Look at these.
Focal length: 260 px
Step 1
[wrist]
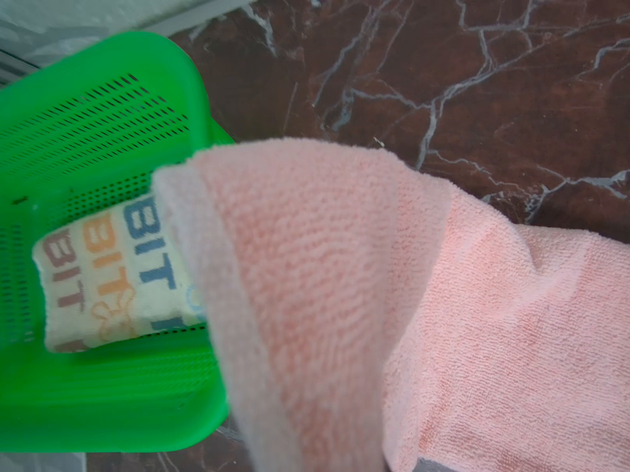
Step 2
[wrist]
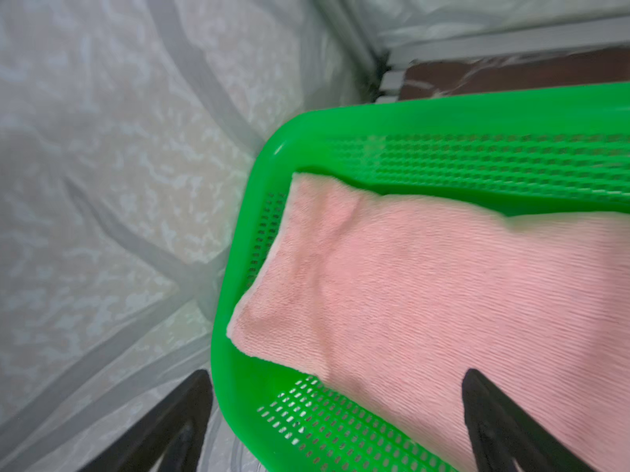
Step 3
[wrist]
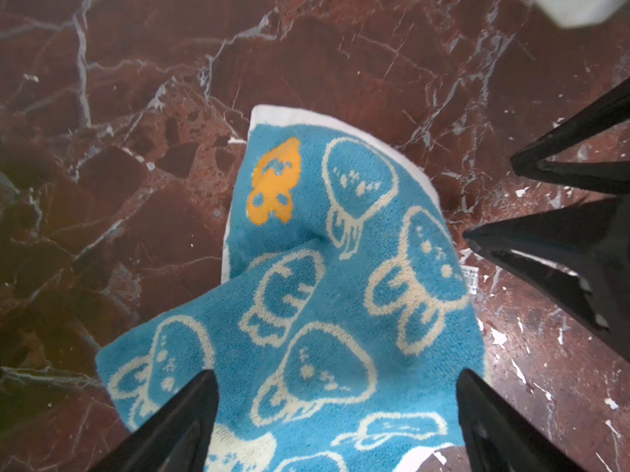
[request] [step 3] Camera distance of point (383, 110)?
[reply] 187 mm
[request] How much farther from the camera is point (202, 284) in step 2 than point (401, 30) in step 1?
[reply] 44 mm
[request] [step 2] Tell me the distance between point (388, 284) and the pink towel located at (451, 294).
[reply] 52 mm
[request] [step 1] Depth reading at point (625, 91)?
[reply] 172 mm
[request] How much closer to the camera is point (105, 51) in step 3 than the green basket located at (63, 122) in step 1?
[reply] 42 mm
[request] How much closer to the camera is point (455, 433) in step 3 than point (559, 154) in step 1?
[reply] 51 mm
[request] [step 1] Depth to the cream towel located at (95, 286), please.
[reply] 306 mm
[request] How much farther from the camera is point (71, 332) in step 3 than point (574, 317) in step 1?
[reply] 31 mm
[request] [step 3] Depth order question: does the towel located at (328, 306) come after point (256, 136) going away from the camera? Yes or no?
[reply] no
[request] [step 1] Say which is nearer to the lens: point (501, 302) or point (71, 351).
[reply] point (501, 302)
